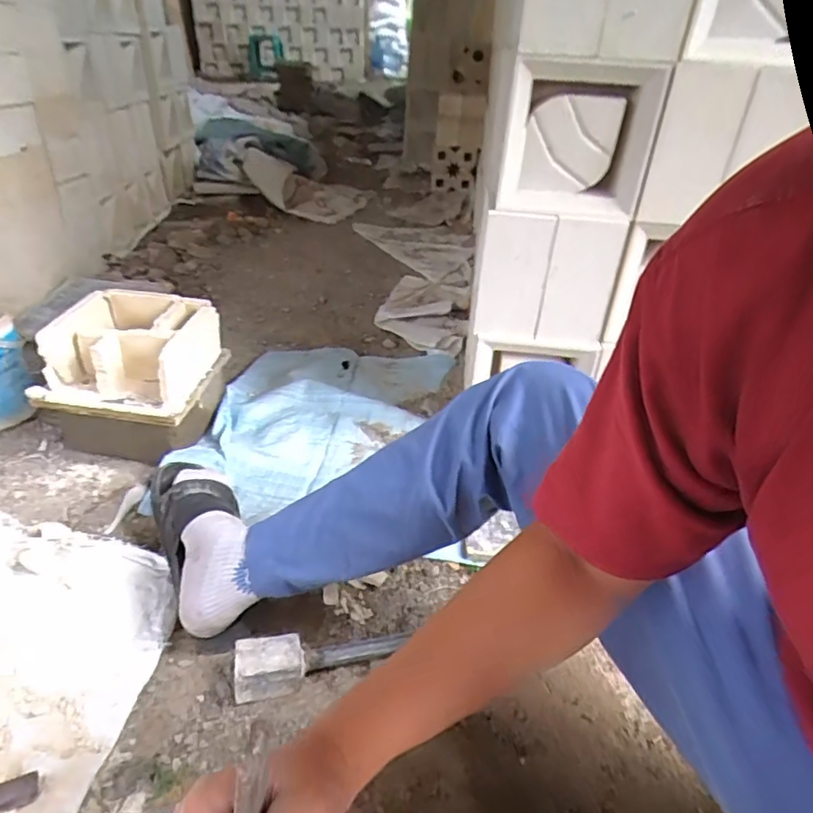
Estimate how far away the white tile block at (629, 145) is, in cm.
84.0
